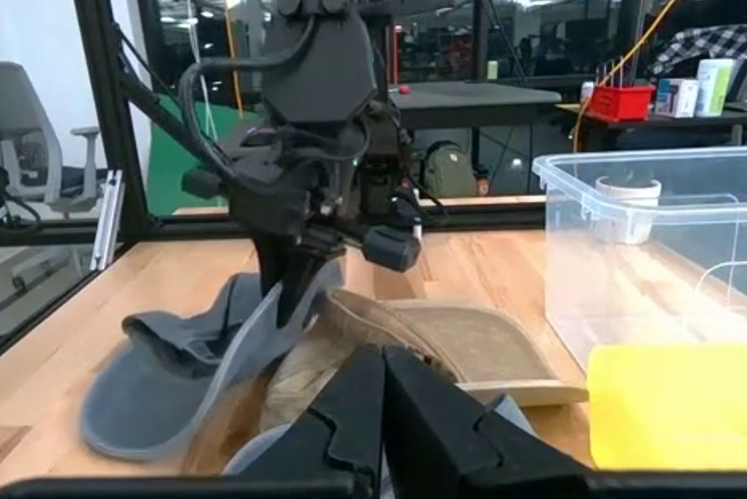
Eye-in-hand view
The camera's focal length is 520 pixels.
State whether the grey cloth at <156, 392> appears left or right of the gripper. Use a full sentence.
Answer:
The side of the gripper that the grey cloth at <156, 392> is on is the left.
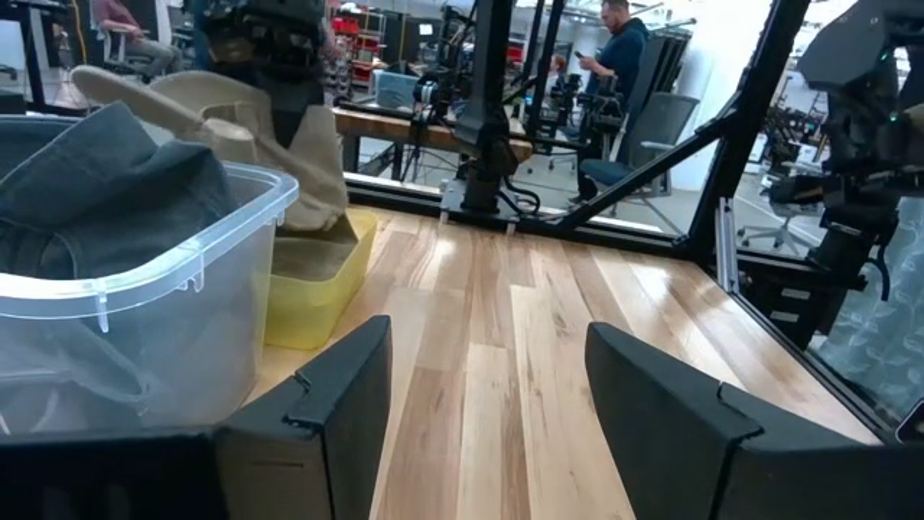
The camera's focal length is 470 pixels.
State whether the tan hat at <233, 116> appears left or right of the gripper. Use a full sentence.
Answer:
The side of the gripper that the tan hat at <233, 116> is on is the left.
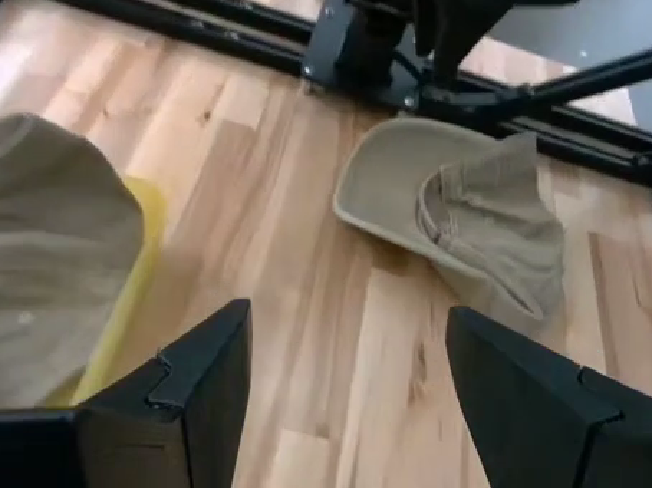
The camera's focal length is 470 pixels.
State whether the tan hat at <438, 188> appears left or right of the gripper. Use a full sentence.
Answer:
The side of the gripper that the tan hat at <438, 188> is on is the right.
